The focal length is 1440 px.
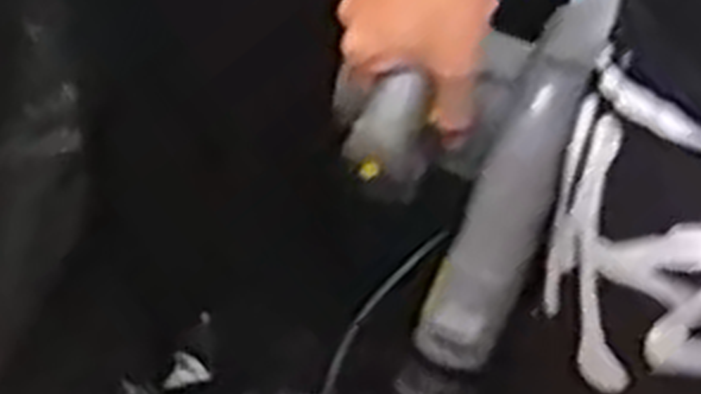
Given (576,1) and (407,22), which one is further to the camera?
(576,1)

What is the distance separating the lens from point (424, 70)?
2.518ft

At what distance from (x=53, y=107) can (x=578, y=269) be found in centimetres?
67.9

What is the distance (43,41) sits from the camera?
1.274m

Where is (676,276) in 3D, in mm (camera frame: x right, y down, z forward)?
(155, 38, 691)

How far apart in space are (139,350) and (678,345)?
3.305ft

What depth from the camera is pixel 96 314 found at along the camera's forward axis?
1.647 metres

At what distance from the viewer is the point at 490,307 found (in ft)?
2.728

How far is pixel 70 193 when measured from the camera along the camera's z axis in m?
1.332

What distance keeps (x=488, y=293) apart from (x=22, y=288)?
0.661 m

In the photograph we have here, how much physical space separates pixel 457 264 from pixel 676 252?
18.7 cm

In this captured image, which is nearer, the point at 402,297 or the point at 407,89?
the point at 407,89

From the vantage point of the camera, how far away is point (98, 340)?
1.644m

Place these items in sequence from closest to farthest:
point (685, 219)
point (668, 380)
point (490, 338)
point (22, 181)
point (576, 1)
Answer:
point (685, 219) < point (668, 380) < point (490, 338) < point (576, 1) < point (22, 181)

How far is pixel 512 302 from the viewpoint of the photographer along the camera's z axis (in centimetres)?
82.0

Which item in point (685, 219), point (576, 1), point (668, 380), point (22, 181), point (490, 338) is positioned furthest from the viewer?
point (22, 181)

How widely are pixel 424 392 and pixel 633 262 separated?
7.61 inches

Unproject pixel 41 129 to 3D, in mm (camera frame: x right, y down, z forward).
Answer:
(-282, -62, 1309)

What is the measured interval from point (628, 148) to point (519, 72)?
0.158 m

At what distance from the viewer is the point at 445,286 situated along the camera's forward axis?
2.777ft

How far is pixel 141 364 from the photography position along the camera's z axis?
1.631m

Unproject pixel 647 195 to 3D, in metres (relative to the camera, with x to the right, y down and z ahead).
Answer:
(0.141, 0.000, 0.690)

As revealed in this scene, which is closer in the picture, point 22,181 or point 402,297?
point 402,297
